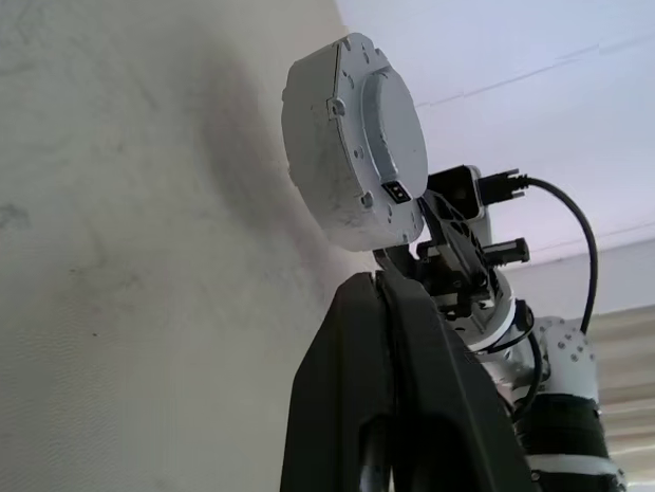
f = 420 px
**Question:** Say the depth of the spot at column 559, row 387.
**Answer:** 11.6 inches

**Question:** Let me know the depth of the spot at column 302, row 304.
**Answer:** 9.7 inches

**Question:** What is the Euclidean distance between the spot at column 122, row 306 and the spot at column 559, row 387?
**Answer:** 11.7 inches

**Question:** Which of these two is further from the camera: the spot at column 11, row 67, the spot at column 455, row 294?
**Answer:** the spot at column 455, row 294

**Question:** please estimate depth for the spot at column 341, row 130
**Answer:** 6.4 inches

